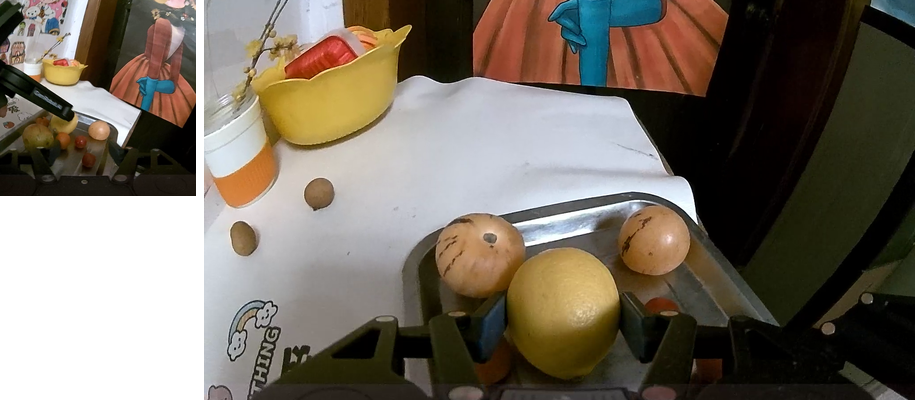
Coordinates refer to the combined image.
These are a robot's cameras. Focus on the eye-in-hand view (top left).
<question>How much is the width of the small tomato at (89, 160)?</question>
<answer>Close to 22 mm.</answer>
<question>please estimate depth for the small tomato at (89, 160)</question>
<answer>Close to 194 mm.</answer>
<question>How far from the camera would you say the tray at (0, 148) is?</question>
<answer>Its depth is about 184 mm.</answer>
